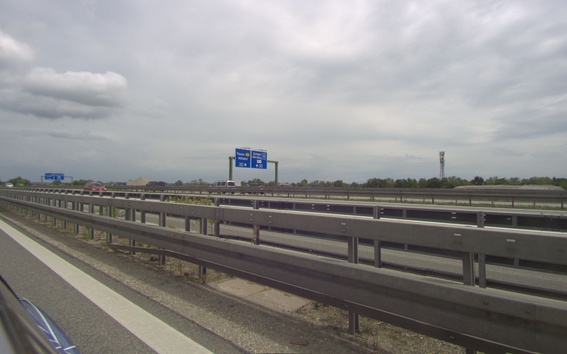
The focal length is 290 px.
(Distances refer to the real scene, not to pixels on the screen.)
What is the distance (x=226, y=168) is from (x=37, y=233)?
54.3m

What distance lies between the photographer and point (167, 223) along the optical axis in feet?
37.6

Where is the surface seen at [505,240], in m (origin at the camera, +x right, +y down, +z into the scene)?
(5.82, 1.62, 7.57)

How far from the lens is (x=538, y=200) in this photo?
15.1 m

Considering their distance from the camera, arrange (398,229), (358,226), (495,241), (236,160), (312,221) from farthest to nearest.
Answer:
(236,160) → (312,221) → (358,226) → (398,229) → (495,241)

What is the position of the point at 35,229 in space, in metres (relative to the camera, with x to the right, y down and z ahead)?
(-8.43, 1.81, 10.20)

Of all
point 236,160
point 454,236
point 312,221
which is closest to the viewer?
point 454,236

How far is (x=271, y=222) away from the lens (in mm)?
11264

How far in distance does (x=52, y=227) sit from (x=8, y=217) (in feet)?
21.0

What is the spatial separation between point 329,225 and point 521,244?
529cm

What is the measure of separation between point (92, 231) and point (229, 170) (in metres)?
53.0

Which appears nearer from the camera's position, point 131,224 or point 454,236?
point 454,236

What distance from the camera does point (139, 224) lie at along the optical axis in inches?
428

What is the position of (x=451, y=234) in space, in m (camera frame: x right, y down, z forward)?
(4.96, 1.63, 8.47)

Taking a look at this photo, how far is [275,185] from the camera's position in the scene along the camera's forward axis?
7347 cm

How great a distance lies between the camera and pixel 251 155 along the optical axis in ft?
219

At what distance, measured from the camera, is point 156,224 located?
11449 mm

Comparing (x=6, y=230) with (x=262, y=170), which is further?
(x=262, y=170)

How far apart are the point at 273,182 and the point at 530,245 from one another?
67161mm

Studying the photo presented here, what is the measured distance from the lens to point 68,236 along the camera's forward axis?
872 cm

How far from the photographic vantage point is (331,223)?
10.9 metres

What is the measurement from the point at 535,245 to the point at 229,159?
58439 millimetres

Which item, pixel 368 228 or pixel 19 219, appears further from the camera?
pixel 19 219
